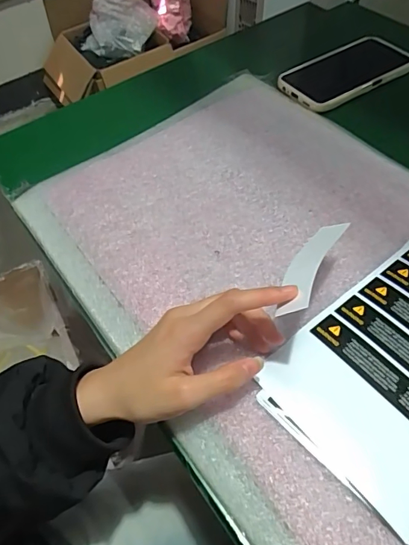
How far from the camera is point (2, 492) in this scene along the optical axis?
321 mm

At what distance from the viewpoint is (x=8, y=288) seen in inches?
34.06

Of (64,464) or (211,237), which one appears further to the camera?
(211,237)

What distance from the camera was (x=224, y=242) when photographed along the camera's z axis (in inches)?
16.14

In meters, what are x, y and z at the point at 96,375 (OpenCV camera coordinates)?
(-0.078, 0.073, 0.330)

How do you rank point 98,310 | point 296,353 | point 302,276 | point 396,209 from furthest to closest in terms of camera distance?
point 396,209
point 98,310
point 296,353
point 302,276

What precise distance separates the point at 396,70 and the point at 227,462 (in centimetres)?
50.6

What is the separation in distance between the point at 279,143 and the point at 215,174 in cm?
8.0

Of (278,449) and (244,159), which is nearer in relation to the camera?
(278,449)

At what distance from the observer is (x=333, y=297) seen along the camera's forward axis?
37.4cm

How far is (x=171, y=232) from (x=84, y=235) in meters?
0.081

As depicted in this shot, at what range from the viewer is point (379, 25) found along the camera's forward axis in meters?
0.629

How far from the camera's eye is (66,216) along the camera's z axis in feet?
1.397

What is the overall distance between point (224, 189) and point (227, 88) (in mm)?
187

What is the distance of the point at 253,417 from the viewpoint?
12.68 inches

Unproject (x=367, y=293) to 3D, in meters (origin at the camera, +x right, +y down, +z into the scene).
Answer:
(0.130, 0.016, 0.373)

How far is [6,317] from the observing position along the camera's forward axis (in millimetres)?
905

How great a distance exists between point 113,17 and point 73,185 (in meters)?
1.459

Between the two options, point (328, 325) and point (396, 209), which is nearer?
point (328, 325)

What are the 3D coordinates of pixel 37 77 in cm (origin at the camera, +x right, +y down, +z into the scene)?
(-65.7, -76.3, 168.3)

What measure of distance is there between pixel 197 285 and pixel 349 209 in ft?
0.543

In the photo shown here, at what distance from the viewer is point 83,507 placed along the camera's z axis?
0.501m

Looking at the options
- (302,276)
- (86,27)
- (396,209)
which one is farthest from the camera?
(86,27)
